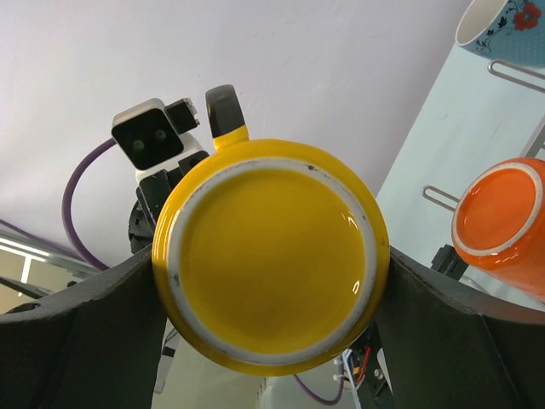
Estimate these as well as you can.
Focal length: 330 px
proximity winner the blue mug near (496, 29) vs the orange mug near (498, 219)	orange mug
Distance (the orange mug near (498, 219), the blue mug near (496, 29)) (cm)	25.6
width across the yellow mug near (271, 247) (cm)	7.8
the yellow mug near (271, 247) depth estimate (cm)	10.9
